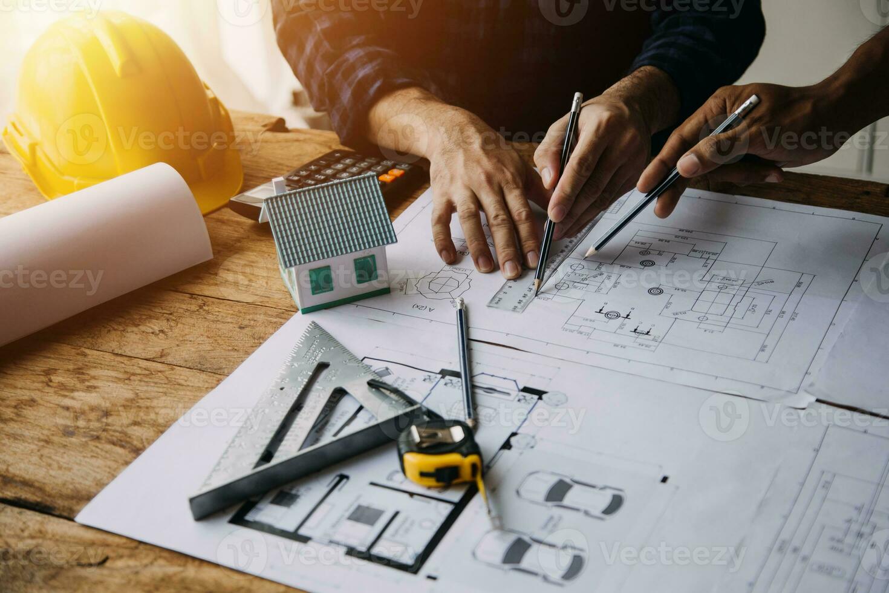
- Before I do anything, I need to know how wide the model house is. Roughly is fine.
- approximately 4 inches
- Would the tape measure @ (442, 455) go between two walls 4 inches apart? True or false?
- true
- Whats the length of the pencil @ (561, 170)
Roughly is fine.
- approximately 7 inches
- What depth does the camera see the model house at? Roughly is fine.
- approximately 30 inches
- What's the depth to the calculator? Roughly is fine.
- approximately 37 inches
